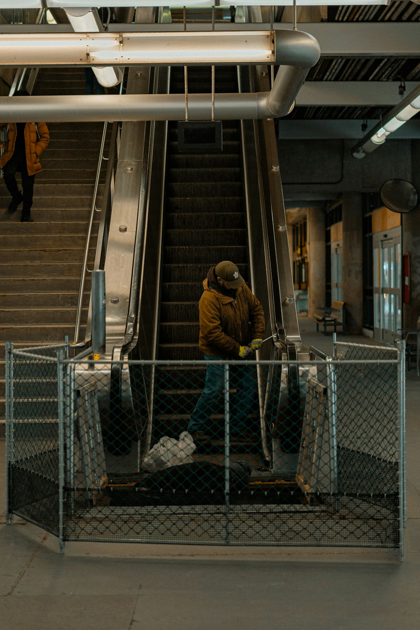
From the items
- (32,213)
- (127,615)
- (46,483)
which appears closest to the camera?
(127,615)

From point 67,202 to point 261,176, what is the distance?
114 inches

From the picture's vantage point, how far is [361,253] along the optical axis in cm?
1808

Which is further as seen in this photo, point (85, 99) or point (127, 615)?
point (85, 99)

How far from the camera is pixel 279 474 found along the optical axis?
218 inches

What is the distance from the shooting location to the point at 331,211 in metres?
22.8

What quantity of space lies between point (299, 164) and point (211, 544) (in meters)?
13.0

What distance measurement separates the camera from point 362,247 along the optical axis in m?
18.2

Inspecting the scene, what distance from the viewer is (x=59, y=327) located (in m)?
7.63

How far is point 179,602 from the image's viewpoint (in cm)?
343

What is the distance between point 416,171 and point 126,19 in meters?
6.30

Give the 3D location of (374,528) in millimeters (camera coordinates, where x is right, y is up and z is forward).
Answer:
(1012, -1315, 4145)

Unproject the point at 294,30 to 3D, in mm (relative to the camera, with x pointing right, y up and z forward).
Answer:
(644, 2168, 5109)

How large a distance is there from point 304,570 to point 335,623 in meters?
0.60

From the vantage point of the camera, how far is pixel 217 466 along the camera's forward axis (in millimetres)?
4945

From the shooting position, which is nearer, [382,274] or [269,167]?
[269,167]

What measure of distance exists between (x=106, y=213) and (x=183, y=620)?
18.3 feet

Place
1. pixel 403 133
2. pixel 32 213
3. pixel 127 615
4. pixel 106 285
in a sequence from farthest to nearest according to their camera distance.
1. pixel 403 133
2. pixel 32 213
3. pixel 106 285
4. pixel 127 615

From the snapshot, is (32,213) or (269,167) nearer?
(269,167)

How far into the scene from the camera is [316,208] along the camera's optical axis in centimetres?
2431

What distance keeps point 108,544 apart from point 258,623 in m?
1.29

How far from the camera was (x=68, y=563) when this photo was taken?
12.8 feet

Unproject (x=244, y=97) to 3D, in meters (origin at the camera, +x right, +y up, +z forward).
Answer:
(0.35, 2.24, 6.93)
